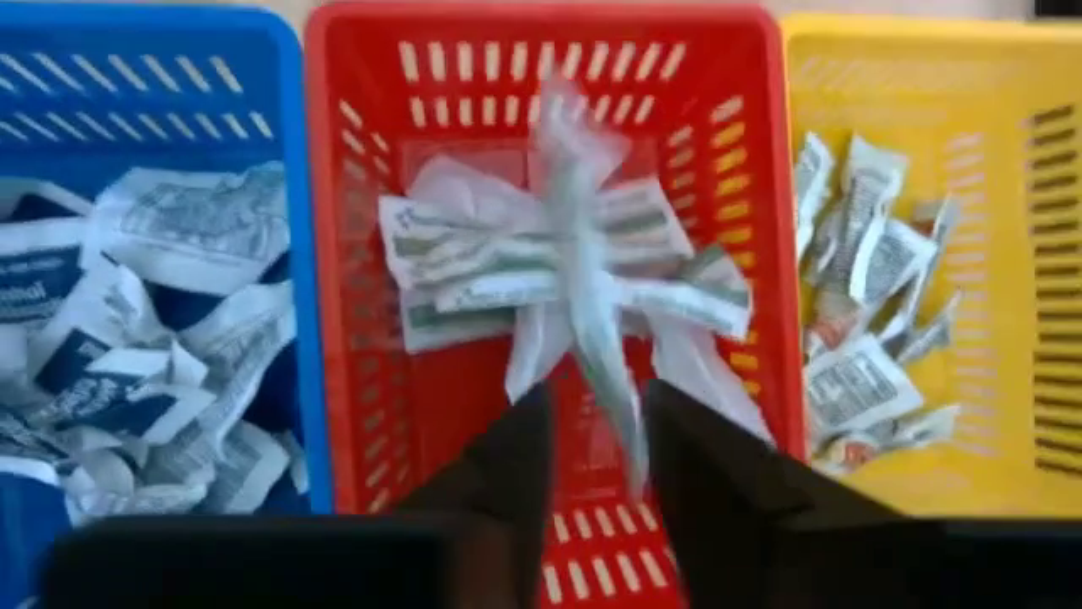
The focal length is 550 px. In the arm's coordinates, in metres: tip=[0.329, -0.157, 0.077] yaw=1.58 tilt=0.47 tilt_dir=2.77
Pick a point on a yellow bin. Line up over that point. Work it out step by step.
Yellow bin: pixel (947, 41)
Where the gripper would land: (541, 383)
Gap right in the image ≈ 0.103 m
Gap up in the image ≈ 0.094 m
Image right, in the arm's axes = (cos(yaw), sin(yaw)) = (cos(1.58), sin(1.58)) = (-0.009, 1.000)
Image up, in the arm's axes = (-sin(yaw), cos(yaw)) = (-1.000, -0.009)
Move = gap right * image right + gap up * image up = 0.103 * (-0.009, 1.000) + 0.094 * (-1.000, -0.009) = (-0.095, 0.102) m
Target = tip + move = (0.329, -0.157) + (-0.095, 0.102) = (0.234, -0.055) m
Distance to move = sqrt((-0.095)^2 + 0.102^2) = 0.139 m
Already lined up (within 0.02 m)? 0.139 >= 0.02, so no
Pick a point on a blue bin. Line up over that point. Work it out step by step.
Blue bin: pixel (102, 41)
Where the gripper would land: (541, 383)
Gap right in the image ≈ -0.102 m
Gap up in the image ≈ 0.076 m
Image right, in the arm's axes = (cos(yaw), sin(yaw)) = (cos(1.58), sin(1.58)) = (-0.009, 1.000)
Image up, in the arm's axes = (-sin(yaw), cos(yaw)) = (-1.000, -0.009)
Move = gap right * image right + gap up * image up = -0.102 * (-0.009, 1.000) + 0.076 * (-1.000, -0.009) = (-0.075, -0.103) m
Target = tip + move = (0.329, -0.157) + (-0.075, -0.103) = (0.254, -0.260) m
Distance to move = sqrt((-0.075)^2 + (-0.103)^2) = 0.127 m
Already lined up (within 0.02 m)? 0.127 >= 0.02, so no
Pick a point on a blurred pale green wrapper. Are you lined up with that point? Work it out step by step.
Blurred pale green wrapper: pixel (580, 269)
Where the gripper would land: (541, 383)
Gap right in the image ≈ 0.005 m
Gap up in the image ≈ 0.032 m
Image right, in the arm's axes = (cos(yaw), sin(yaw)) = (cos(1.58), sin(1.58)) = (-0.009, 1.000)
Image up, in the arm's axes = (-sin(yaw), cos(yaw)) = (-1.000, -0.009)
Move = gap right * image right + gap up * image up = 0.005 * (-0.009, 1.000) + 0.032 * (-1.000, -0.009) = (-0.032, 0.005) m
Target = tip + move = (0.329, -0.157) + (-0.032, 0.005) = (0.297, -0.152) m
Distance to move = sqrt((-0.032)^2 + 0.005^2) = 0.032 m
Lined up (within 0.02 m)? 0.032 >= 0.02, so no
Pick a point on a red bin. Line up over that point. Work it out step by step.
Red bin: pixel (541, 26)
Where the gripper would land: (541, 383)
Gap right in the image ≈ -0.008 m
Gap up in the image ≈ 0.087 m
Image right, in the arm's axes = (cos(yaw), sin(yaw)) = (cos(1.58), sin(1.58)) = (-0.009, 1.000)
Image up, in the arm's axes = (-sin(yaw), cos(yaw)) = (-1.000, -0.009)
Move = gap right * image right + gap up * image up = -0.008 * (-0.009, 1.000) + 0.087 * (-1.000, -0.009) = (-0.087, -0.009) m
Target = tip + move = (0.329, -0.157) + (-0.087, -0.009) = (0.242, -0.166) m
Distance to move = sqrt((-0.087)^2 + (-0.009)^2) = 0.087 m
Already lined up (within 0.02 m)? 0.087 >= 0.02, so no
